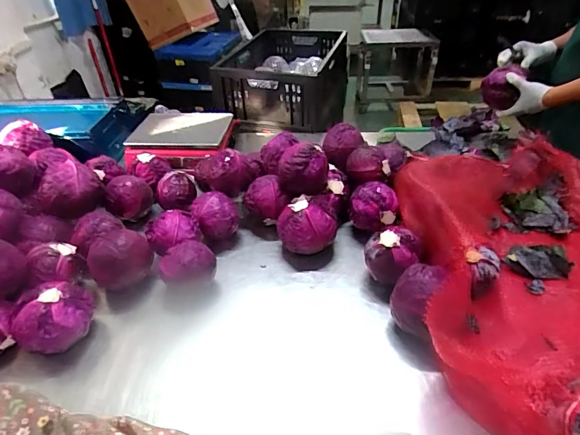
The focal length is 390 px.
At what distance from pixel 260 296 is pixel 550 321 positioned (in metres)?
0.571

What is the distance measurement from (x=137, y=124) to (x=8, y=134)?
15.83 inches

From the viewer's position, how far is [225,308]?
0.856 m

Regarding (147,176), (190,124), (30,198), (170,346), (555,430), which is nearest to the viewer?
(555,430)

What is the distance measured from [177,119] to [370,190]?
29.98 inches

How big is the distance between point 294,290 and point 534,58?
1.043 metres

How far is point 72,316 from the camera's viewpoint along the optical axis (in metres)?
0.720

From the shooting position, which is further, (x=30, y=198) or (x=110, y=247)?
(x=30, y=198)

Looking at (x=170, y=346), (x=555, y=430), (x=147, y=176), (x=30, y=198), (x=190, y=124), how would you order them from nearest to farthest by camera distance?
(x=555, y=430) → (x=170, y=346) → (x=30, y=198) → (x=147, y=176) → (x=190, y=124)

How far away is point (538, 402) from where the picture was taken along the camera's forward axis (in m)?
0.501

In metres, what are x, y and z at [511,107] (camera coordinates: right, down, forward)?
(0.661, -0.327, 1.170)

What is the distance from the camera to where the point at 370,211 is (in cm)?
91.0

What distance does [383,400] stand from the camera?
0.669 m

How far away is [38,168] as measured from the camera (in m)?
0.959

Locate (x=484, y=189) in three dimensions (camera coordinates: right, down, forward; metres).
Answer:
(0.480, -0.070, 0.970)

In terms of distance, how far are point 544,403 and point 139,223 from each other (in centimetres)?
95.6

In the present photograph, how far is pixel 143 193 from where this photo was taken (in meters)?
1.015

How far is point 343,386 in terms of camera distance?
27.82 inches

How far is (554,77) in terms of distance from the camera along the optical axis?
111.6 cm

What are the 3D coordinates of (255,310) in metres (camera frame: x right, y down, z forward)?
(-0.074, 0.200, 0.847)

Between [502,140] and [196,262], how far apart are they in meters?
1.007

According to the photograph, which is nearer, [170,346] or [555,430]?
[555,430]
